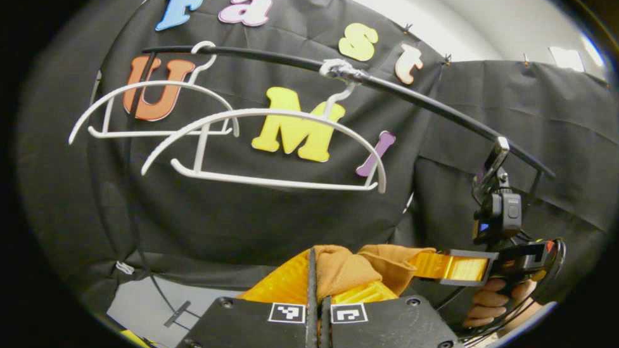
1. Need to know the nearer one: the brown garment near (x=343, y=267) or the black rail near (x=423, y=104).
The brown garment
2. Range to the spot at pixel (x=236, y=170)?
About 67.3 cm
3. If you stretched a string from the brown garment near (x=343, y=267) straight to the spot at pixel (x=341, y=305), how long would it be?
About 3.9 cm
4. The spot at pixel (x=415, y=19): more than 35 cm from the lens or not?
Yep
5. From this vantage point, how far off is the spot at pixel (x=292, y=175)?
About 73.4 cm
